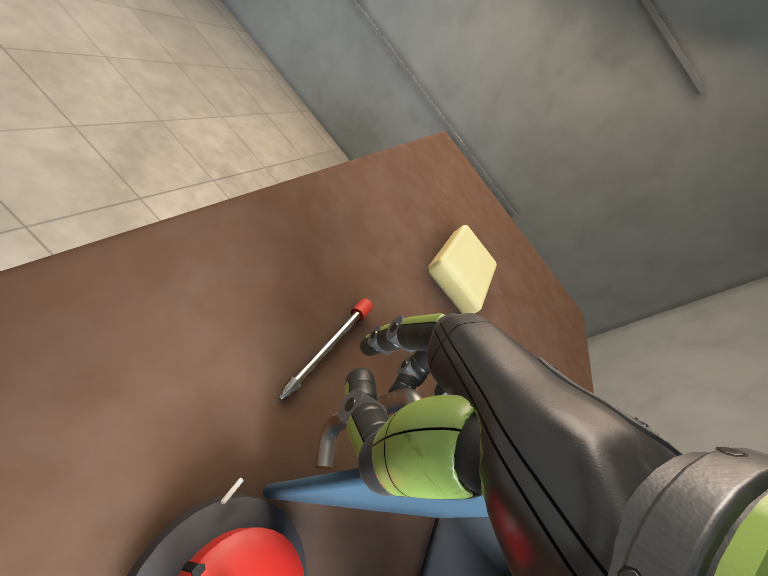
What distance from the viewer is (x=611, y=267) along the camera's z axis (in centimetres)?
176.8

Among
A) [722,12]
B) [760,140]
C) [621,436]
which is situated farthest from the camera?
[760,140]

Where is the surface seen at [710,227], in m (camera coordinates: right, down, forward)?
(1.528, -0.283, 1.515)

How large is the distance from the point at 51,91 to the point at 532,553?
165.1 cm

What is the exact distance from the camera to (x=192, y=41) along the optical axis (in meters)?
1.631

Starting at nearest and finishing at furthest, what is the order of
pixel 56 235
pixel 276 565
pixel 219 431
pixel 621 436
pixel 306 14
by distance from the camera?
pixel 621 436 → pixel 276 565 → pixel 219 431 → pixel 56 235 → pixel 306 14

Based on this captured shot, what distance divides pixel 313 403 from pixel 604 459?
0.238m

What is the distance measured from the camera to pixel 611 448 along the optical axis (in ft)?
0.213

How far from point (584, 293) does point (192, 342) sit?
6.937 ft

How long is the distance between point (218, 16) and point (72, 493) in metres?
2.537

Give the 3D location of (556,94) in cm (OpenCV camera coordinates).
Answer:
(81.1, -91.0, 152.2)

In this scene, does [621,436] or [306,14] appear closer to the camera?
[621,436]

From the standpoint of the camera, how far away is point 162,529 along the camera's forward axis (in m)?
0.177

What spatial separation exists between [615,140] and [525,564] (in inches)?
76.26

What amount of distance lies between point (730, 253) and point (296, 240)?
2.100m

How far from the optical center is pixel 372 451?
4.54 inches

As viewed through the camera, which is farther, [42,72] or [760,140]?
[760,140]

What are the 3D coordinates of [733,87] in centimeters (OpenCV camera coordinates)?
(138.7, -79.6, 128.4)

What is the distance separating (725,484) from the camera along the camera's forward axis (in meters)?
0.050

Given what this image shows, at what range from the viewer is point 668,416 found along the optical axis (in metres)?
1.302

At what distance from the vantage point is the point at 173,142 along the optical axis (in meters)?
1.281

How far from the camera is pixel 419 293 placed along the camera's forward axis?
0.449 m

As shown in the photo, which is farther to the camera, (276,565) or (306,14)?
(306,14)
